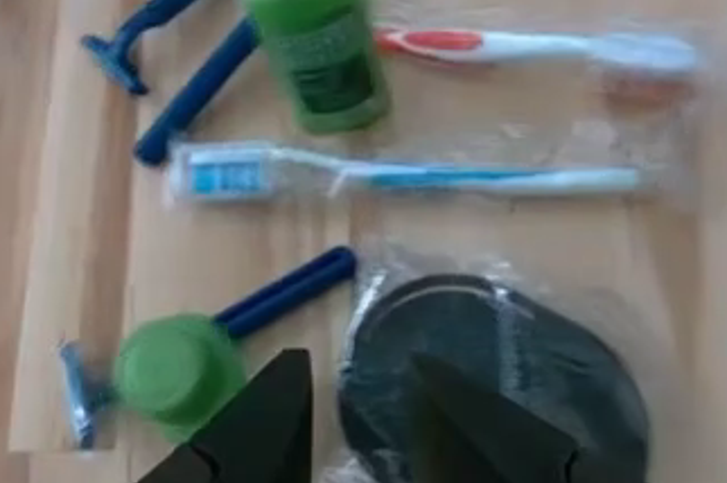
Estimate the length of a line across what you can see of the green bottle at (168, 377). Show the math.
Actual size: about 2.8 cm
Opposite edges: (135, 411), (218, 328)
Size in the image = sqrt((218 - 135)^2 + (411 - 328)^2) = 117 px
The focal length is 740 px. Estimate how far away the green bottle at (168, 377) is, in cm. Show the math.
Depth = focal length * actual size / size in the image = 740 * 2.8 / 117 = 17.7 cm
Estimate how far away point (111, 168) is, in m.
0.30
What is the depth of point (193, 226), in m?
0.29
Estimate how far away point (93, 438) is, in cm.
26.6
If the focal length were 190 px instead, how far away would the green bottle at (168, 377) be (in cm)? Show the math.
Depth = focal length * actual size / size in the image = 190 * 2.8 / 117 = 4.5 cm
